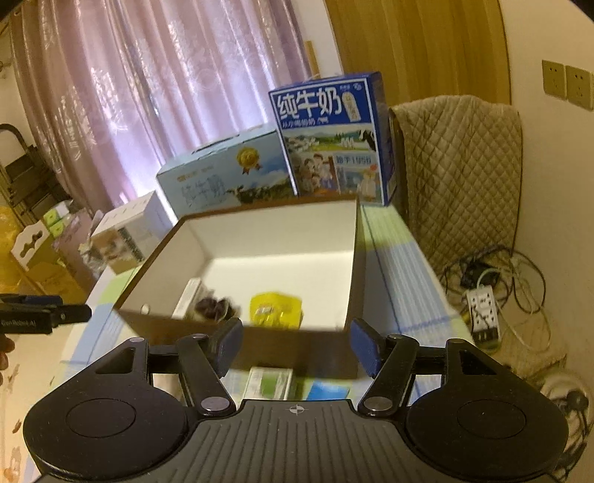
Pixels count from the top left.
Q1. How far is the green-and-white packet @ (270, 382) located from the power strip @ (482, 308)?
A1. Approximately 54.8 cm.

Q2. Is the power strip @ (482, 308) at a shallower depth than the green-and-white packet @ (270, 382)? Reply YES or NO.
A2. NO.

Q3. What depth would a depth sensor at the camera report for point (508, 285)?
A3. Depth: 66.3 cm.

Q4. I need to know which is nearer the camera, point (406, 58) or point (421, 272).
A4. The nearer one is point (421, 272).

Q5. Is point (81, 154) farther from the camera than point (281, 99), or is it the other way around?
A5. The more distant is point (81, 154).

Q6. What's the spatial distance between point (406, 58) and point (281, 99)?
A6. It's about 31.6 cm.

Q7. the camera and point (444, 107) less than 20 cm apart? Reply YES or NO.
A7. NO.

